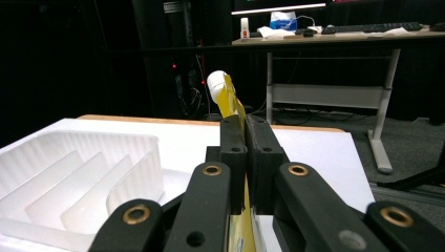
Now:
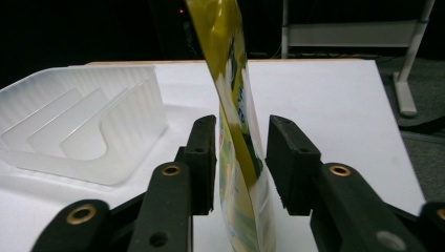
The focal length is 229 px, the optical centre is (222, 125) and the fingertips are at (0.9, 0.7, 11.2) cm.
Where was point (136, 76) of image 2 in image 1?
[139, 144]
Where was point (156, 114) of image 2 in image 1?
[156, 182]
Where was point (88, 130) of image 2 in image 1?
[90, 200]
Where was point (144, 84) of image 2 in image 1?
[148, 156]
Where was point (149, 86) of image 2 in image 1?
[152, 157]
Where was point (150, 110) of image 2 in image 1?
[151, 179]
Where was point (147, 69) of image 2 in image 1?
[150, 139]
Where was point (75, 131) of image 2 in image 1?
[77, 201]
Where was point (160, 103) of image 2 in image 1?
[159, 170]
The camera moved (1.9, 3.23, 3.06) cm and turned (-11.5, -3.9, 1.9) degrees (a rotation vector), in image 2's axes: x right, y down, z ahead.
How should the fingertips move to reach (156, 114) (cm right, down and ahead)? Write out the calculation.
Same point in image 1: (156, 182)
Lens distortion: small
Corrected for the turn = (156, 182) rotated by (11.5, 3.9, -1.9) degrees = (175, 136)
Disparity in y = 136 - 114 = 22 px
Pixels from centre = 136 - 125 = 11 px
Depth = (focal length * move down - pixels from centre * move ahead) / disparity = (229 * 3.23 - 11 * 3.06) / 22 = (739.67 - 33.66) / 22 = 706.01 / 22 = 32.1 cm
Right of the camera = (x - centre x) * depth / focal length = (156 - 222) * 32.1 / 229 = -9.3 cm
Down from the camera = (y - centre y) * depth / focal length = (114 - 125) * 32.1 / 229 = -1.5 cm
Offset = (right, down, depth) - fingertips = (-9.3, -1.5, 32.1) - (0.9, 0.7, 11.2) = (-10.2, -2.2, 20.9) cm
Between the fingers? no
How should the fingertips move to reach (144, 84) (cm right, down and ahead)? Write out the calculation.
Same point in image 1: (148, 156)
Lens distortion: small
Corrected for the turn = (148, 156) rotated by (11.5, 3.9, -1.9) degrees = (166, 112)
Disparity in y = 112 - 84 = 28 px
Pixels from centre = 112 - 125 = -13 px
Depth = (focal length * move down - pixels from centre * move ahead) / disparity = (229 * 3.23 - (-13) * 3.06) / 28 = (739.67 - (-39.78)) / 28 = 779.45 / 28 = 27.8 cm
Right of the camera = (x - centre x) * depth / focal length = (144 - 222) * 27.8 / 229 = -9.5 cm
Down from the camera = (y - centre y) * depth / focal length = (84 - 125) * 27.8 / 229 = -5.0 cm
Offset = (right, down, depth) - fingertips = (-9.5, -5.0, 27.8) - (0.9, 0.7, 11.2) = (-10.4, -5.7, 16.6) cm
Between the fingers? no
